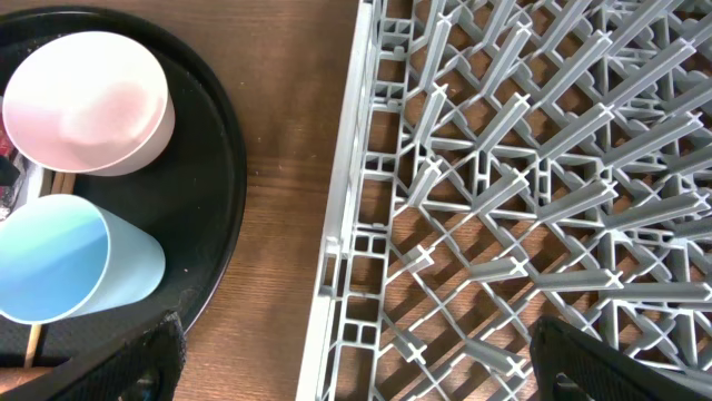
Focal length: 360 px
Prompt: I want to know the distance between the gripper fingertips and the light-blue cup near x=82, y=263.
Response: 0.268 m

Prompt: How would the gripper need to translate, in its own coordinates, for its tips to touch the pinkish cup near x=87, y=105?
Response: left: 0.242 m, up: 0.015 m, forward: 0.256 m

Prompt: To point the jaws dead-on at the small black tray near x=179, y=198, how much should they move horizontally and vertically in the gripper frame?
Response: left: 0.152 m, down: 0.058 m

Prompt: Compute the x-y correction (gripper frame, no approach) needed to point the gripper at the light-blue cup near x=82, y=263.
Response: left: 0.204 m, down: 0.084 m

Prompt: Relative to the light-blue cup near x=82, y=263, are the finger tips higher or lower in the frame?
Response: lower

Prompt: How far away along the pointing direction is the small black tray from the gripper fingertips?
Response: 0.211 m

